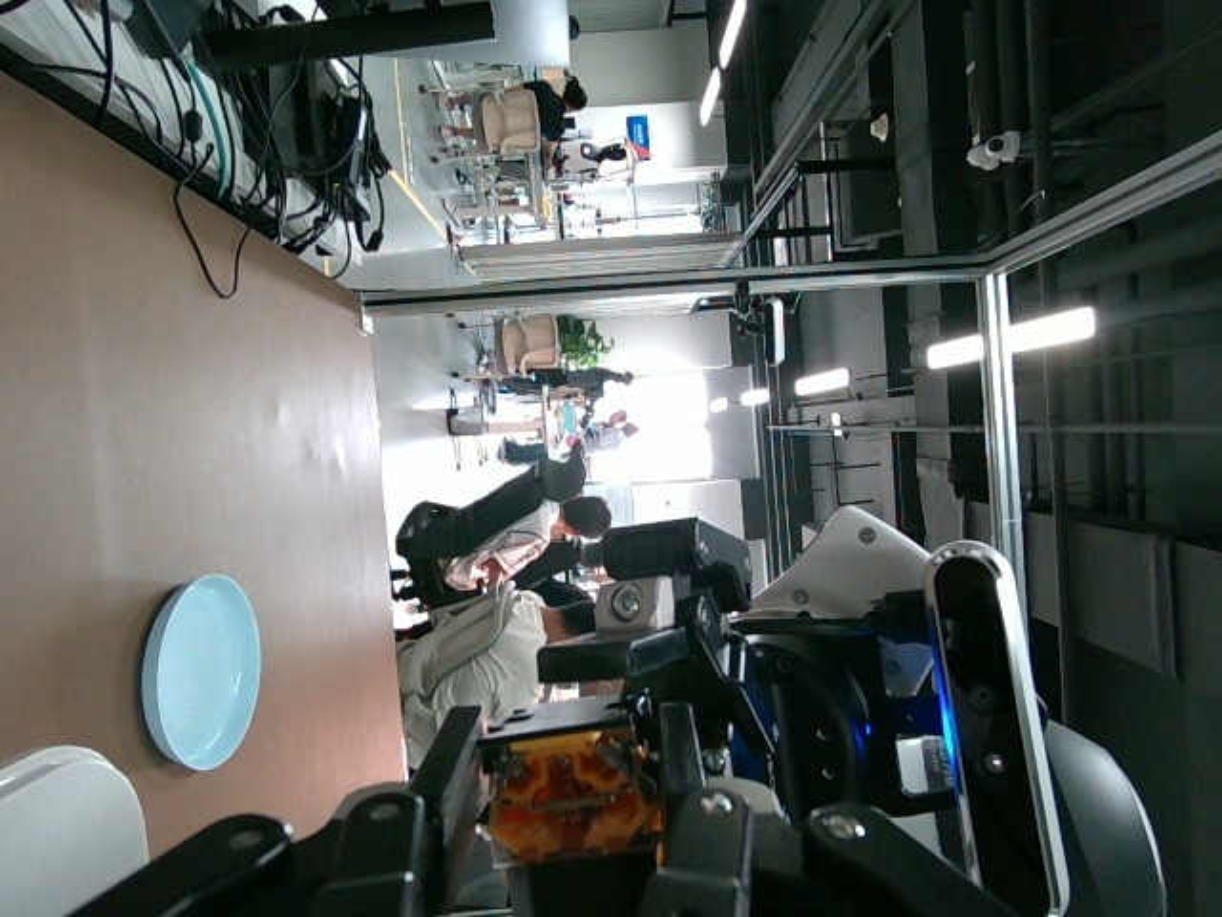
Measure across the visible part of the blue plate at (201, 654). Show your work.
Actual size: about 17.8 cm
Edge pixels: (201, 577), (201, 768)
Apparent size = 768 - 577 = 191 px
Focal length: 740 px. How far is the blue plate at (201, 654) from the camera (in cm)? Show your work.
Distance = focal length * actual size / apparent size = 740 * 17.8 / 191 = 69.0 cm
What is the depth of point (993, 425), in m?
1.335
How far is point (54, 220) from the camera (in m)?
0.581
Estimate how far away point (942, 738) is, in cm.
24.2
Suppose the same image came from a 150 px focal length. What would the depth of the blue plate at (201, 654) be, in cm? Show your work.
Distance = focal length * actual size / apparent size = 150 * 17.8 / 191 = 14.0 cm
